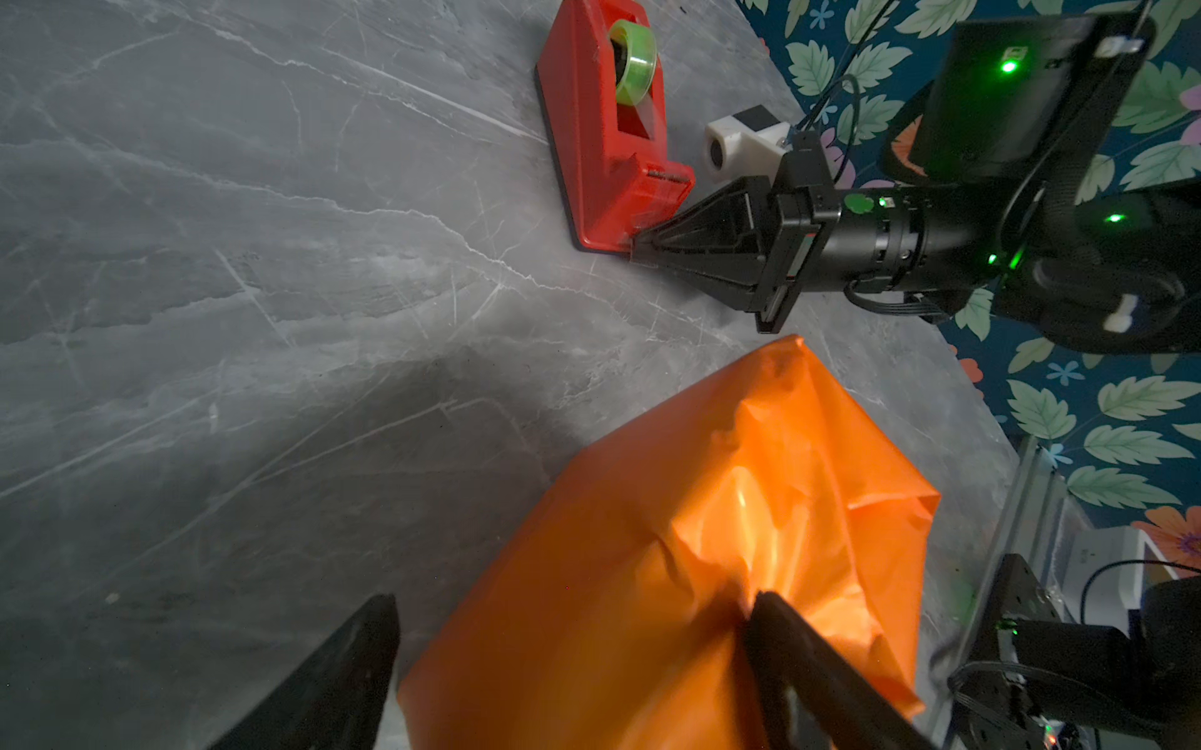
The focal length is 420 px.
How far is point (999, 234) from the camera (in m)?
0.215
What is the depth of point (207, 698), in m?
0.137
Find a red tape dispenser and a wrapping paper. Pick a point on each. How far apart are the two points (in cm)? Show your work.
Red tape dispenser: pixel (598, 74), depth ≈ 25.6 cm
Wrapping paper: pixel (752, 488), depth ≈ 10.0 cm
Offset across the image ≈ 20.0 cm
Depth offset = 25.6 - 10.0 = 15.6 cm
Straight-line distance = √(offset across the image² + depth offset²) = √(20.0² + 15.6²) = 25.4 cm
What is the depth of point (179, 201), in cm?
17.9
